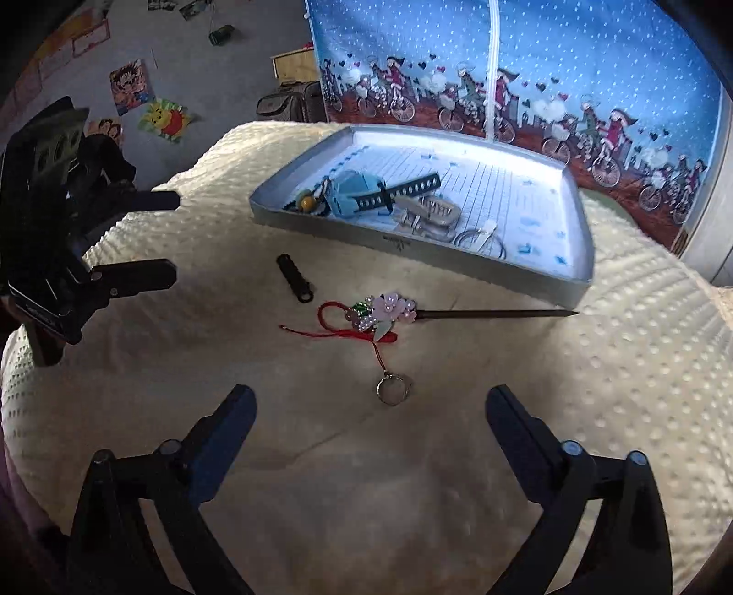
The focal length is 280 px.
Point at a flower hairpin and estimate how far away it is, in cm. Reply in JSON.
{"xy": [378, 312], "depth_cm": 20.4}
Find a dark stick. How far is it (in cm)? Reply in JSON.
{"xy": [423, 315], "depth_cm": 20.7}
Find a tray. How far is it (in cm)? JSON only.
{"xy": [512, 186], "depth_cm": 29.9}
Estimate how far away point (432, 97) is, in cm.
72.9
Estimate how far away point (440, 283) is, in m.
0.22
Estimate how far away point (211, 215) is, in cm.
29.5
